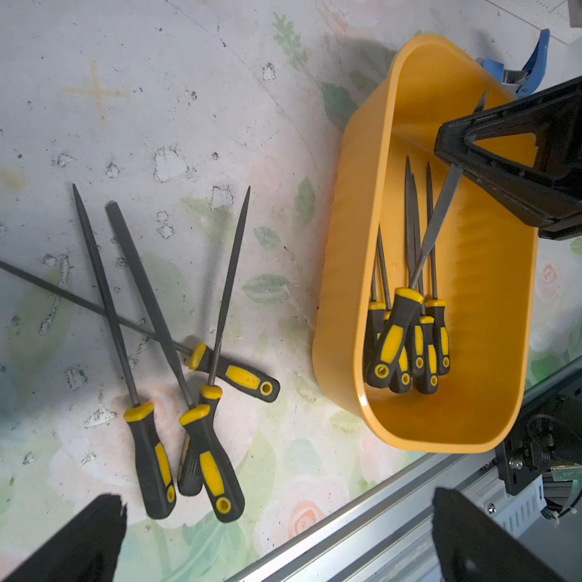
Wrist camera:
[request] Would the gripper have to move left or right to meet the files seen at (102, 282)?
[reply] Left.
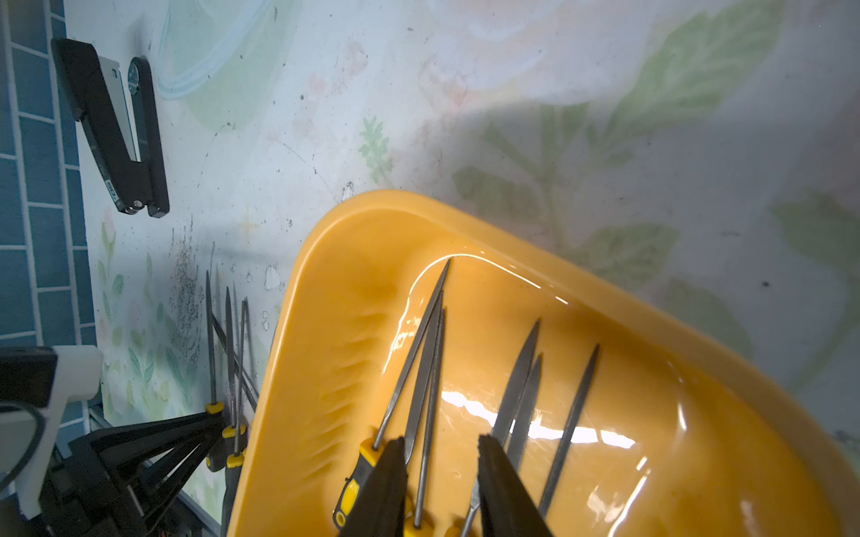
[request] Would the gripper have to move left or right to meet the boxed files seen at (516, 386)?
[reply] Right.
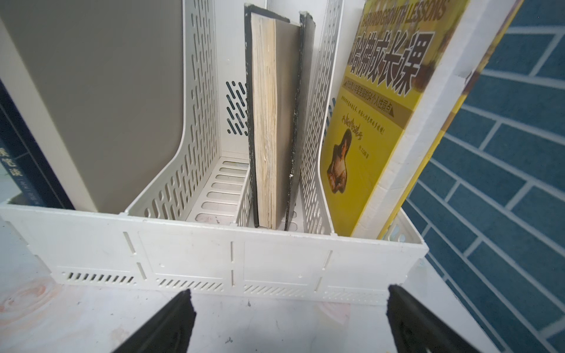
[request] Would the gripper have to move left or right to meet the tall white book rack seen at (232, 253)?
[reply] Left.
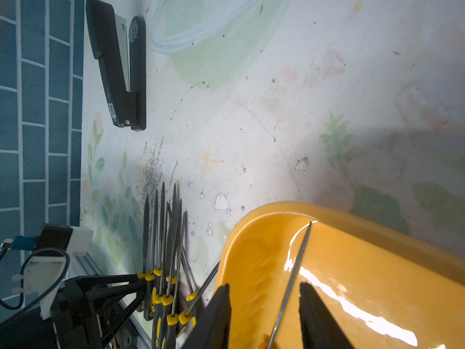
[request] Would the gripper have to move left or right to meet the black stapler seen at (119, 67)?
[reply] Left.
